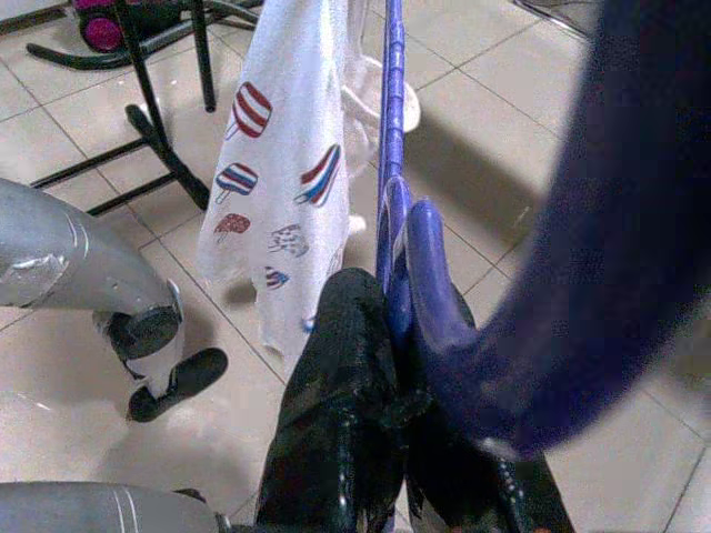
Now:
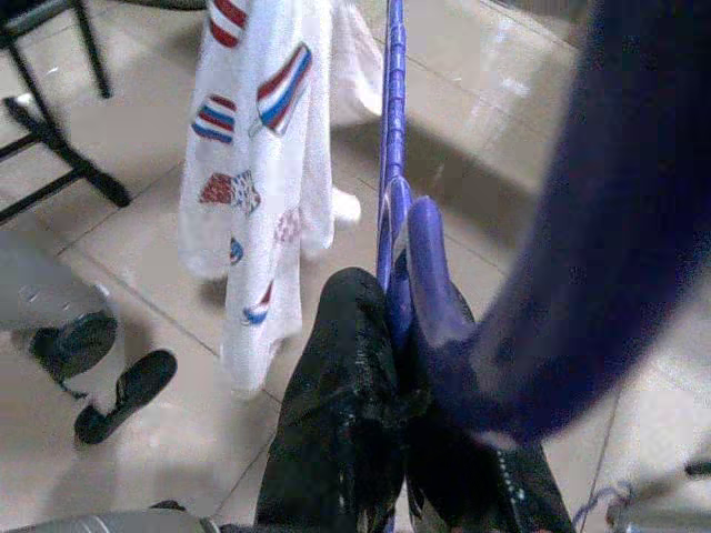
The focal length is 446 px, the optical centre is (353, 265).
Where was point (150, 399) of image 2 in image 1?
[199, 390]
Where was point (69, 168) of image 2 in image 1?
[167, 170]
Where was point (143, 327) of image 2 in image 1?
[205, 324]
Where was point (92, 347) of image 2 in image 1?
[155, 336]
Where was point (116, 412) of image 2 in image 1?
[165, 397]
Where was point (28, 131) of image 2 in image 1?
[140, 136]
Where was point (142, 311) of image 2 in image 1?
[206, 309]
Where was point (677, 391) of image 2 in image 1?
out of view
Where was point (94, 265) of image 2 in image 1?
[173, 261]
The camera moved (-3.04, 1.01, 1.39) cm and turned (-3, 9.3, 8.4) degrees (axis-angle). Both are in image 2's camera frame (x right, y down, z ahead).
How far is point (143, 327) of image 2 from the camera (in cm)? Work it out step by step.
Match in image 1: (205, 324)
Lens distortion: small
With the camera's turn undone = (205, 324) rotated by (3, -9.3, -8.4) degrees = (130, 331)
Disparity in x = 130 − 143 = -13 px
Pixels from centre = 130 − 353 = -223 px
Depth = (focal length × move right − pixels from centre × move ahead) / disparity = (446 × (-3.04) − (-223) × 1.39) / (-13) = (-1355.84 − (-309.97)) / (-13) = -1045.87 / (-13) = 80.5 cm
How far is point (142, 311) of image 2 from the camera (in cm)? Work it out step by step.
Match in image 1: (206, 309)
Lens distortion: small
With the camera's turn undone = (206, 309) rotated by (3, -9.3, -8.4) degrees = (129, 316)
Disparity in x = 129 − 142 = -13 px
Pixels from centre = 129 − 353 = -224 px
Depth = (focal length × move right − pixels from centre × move ahead) / disparity = (446 × (-3.04) − (-224) × 1.39) / (-13) = (-1355.84 − (-311.36)) / (-13) = -1044.48 / (-13) = 80.3 cm
